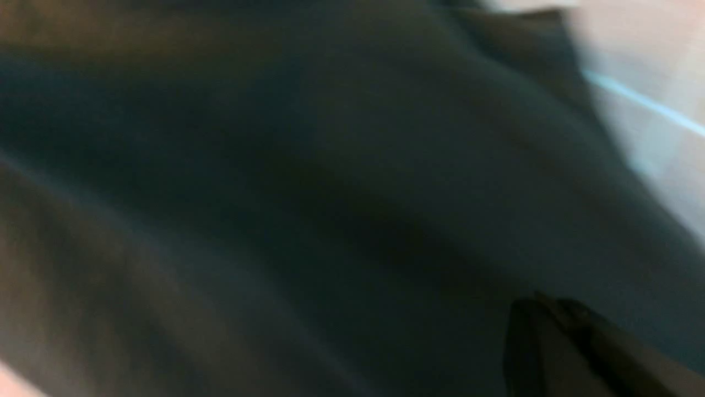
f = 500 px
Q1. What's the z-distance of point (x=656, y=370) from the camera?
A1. Around 3.5 inches.

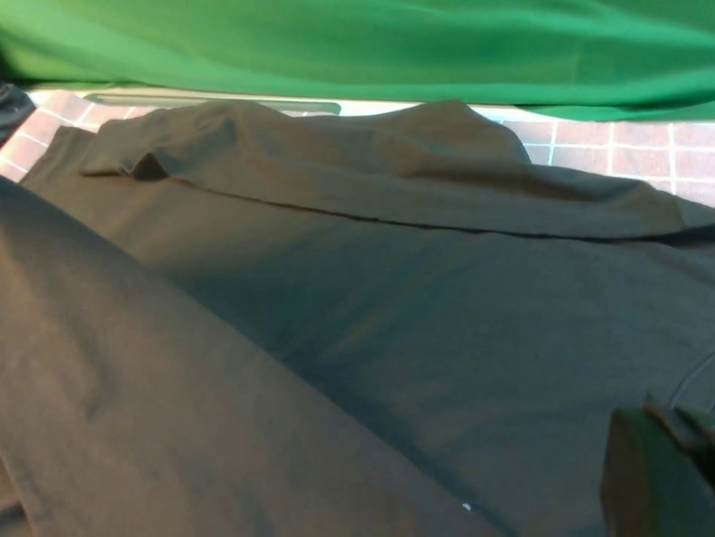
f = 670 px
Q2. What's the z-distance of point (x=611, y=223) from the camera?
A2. Around 18.6 inches.

